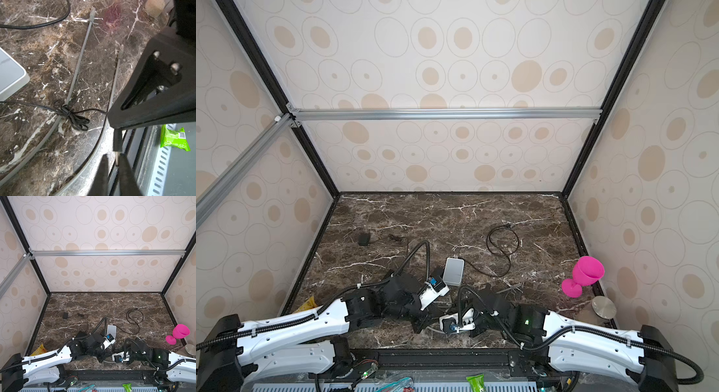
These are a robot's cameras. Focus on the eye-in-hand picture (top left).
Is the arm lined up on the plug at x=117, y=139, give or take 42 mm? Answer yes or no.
yes
